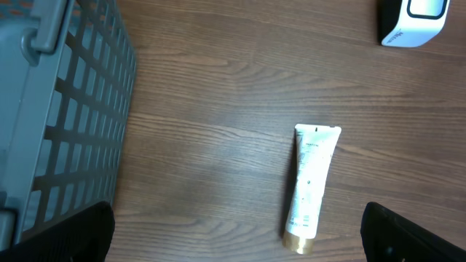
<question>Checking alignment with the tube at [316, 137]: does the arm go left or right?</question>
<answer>It's right for the tube at [316, 137].</answer>
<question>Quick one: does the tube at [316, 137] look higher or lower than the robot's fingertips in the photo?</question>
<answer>In the photo, the tube at [316, 137] appears higher than the robot's fingertips.</answer>
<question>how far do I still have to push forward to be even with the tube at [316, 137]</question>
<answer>Around 28.4 centimeters forward.</answer>
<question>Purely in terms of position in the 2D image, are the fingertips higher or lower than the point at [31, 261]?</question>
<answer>In the 2D image, the fingertips appear higher than the point at [31, 261].</answer>
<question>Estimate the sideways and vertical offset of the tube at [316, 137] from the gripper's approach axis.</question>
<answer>Move 13.8 centimeters right and 11.2 centimeters down.</answer>
